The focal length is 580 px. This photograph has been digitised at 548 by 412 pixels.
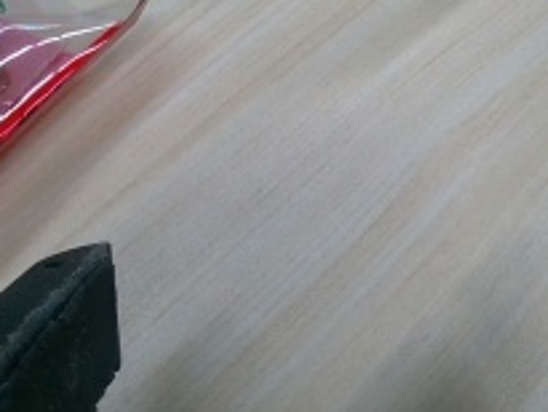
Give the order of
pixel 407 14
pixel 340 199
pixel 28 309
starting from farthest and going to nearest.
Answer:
pixel 407 14
pixel 340 199
pixel 28 309

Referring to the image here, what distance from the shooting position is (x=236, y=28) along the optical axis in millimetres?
161

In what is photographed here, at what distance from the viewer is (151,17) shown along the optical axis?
163 mm

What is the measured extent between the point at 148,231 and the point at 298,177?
0.037 m

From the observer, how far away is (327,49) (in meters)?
0.158

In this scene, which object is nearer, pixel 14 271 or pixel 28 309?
pixel 28 309

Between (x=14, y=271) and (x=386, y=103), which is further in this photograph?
(x=386, y=103)

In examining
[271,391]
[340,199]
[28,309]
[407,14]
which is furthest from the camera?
[407,14]

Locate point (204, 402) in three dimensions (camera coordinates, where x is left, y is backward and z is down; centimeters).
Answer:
(1.4, -11.6, 4.0)

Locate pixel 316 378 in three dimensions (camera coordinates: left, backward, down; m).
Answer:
(-0.009, -0.118, 0.036)

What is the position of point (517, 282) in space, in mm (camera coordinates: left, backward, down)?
(-55, -128, 17)

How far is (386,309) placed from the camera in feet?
0.409

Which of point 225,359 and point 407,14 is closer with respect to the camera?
point 225,359

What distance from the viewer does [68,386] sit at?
0.077 m

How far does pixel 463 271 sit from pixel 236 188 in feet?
0.183

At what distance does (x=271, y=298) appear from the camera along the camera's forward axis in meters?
0.126

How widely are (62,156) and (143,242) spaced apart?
0.031m

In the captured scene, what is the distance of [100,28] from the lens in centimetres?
15.8

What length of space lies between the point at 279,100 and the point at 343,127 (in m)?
0.018

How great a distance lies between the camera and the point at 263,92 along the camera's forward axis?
151 mm

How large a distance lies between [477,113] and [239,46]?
0.213 feet

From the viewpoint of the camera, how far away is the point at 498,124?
5.81 inches

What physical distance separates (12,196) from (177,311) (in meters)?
0.049
